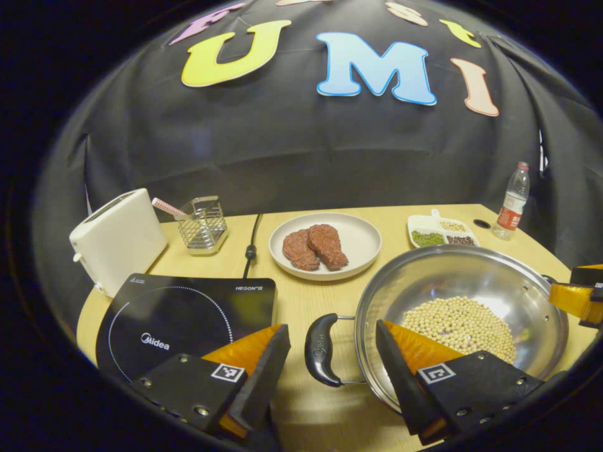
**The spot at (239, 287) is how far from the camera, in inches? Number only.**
9.5

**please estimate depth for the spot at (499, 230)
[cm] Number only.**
32.3

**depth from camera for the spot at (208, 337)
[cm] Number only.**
17.0

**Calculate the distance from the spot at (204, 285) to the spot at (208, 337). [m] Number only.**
0.090

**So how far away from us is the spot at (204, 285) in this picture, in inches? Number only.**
9.5

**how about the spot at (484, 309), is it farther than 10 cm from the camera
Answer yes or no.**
yes

